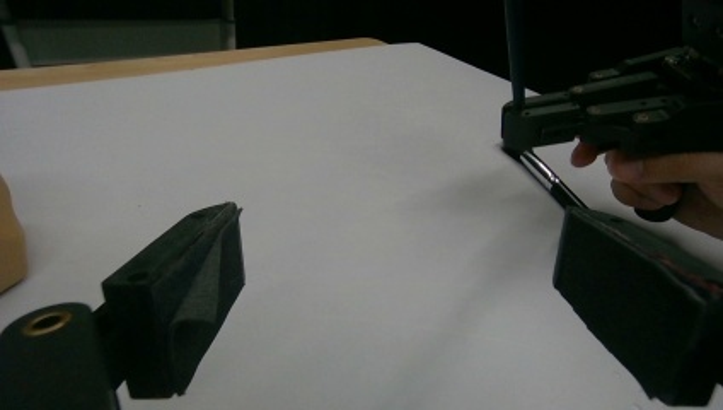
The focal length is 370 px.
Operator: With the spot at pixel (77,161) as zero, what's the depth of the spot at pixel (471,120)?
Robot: by 16.5 centimeters
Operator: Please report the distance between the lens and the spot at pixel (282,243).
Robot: About 21.3 centimeters from the camera.
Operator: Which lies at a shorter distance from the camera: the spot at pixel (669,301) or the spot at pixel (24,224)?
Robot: I'd say the spot at pixel (669,301).
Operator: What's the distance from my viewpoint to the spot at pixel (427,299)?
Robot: Its depth is about 19.9 centimeters.
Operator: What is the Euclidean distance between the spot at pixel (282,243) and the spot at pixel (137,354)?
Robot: Best guess: 15.0 centimeters.
